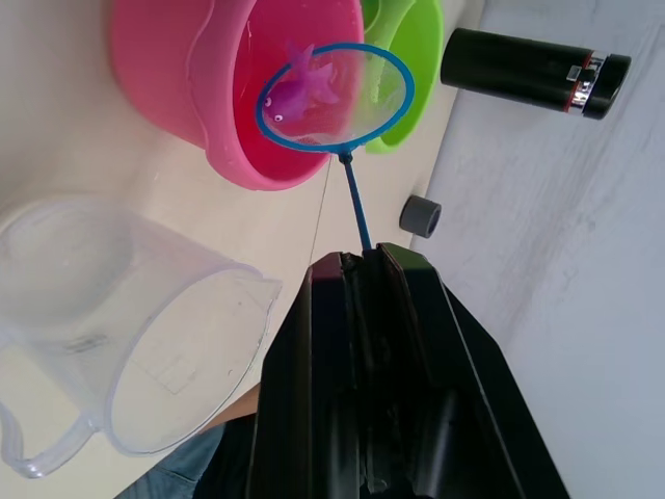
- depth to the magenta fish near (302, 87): 178 millimetres
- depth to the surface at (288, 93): 177 millimetres
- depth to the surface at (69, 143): 172 millimetres
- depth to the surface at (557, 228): 650 millimetres
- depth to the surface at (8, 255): 168 millimetres
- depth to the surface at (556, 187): 630 millimetres
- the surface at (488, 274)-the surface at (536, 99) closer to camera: The surface at (536, 99)
